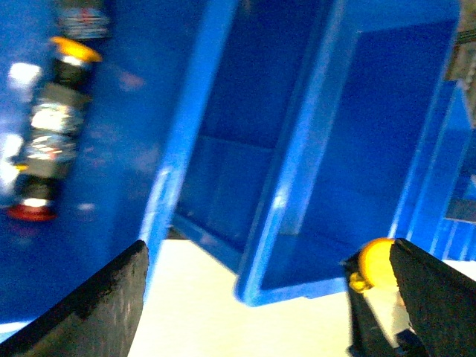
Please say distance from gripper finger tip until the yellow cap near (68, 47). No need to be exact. 25 centimetres
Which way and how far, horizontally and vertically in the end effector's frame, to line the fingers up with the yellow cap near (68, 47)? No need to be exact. left: 15 centimetres, up: 4 centimetres
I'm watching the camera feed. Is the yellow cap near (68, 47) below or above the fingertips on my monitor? above
